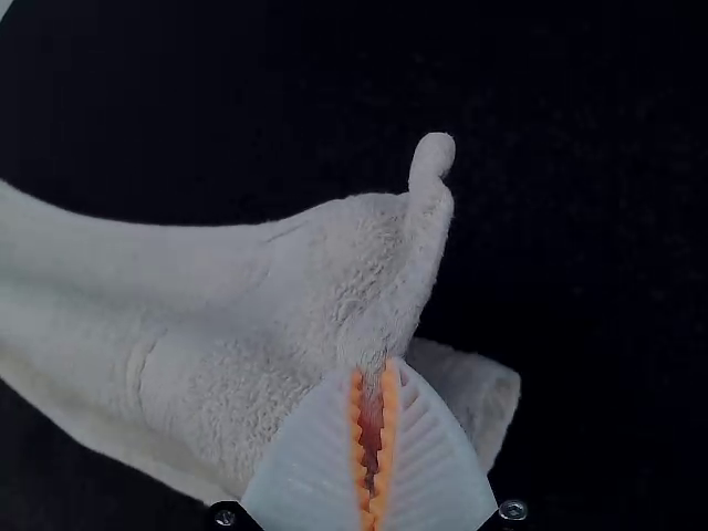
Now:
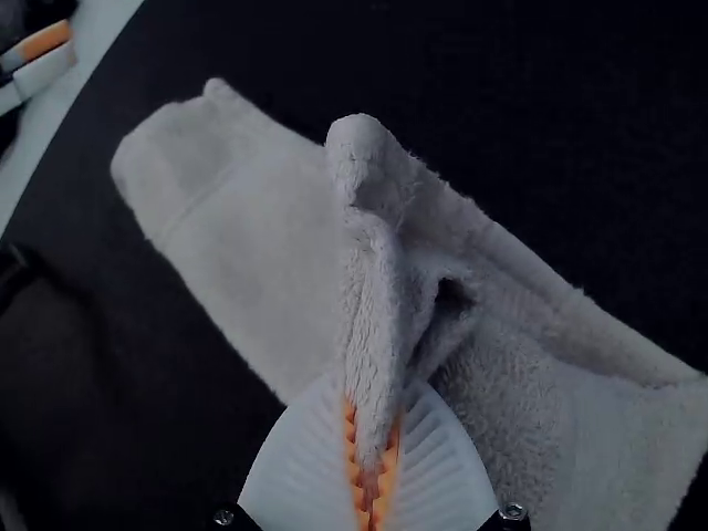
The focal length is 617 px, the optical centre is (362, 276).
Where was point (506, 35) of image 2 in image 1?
[79, 121]
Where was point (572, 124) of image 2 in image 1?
[105, 159]
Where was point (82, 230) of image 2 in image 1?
out of view
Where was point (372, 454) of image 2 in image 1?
moved
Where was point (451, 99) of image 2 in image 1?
[53, 177]
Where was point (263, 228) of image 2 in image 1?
out of view
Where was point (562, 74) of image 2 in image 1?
[103, 130]
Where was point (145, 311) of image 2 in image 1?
out of view
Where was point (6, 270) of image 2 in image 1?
out of view
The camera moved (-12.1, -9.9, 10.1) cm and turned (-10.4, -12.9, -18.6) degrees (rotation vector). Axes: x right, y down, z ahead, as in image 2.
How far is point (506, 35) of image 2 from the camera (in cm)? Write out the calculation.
Same point in image 1: (79, 121)
Lens distortion: too large to triangulate
Estimated depth ≈ 25.1 cm
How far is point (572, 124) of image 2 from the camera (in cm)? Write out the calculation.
Same point in image 1: (105, 159)
Lens distortion: too large to triangulate
Estimated depth ≈ 22.1 cm
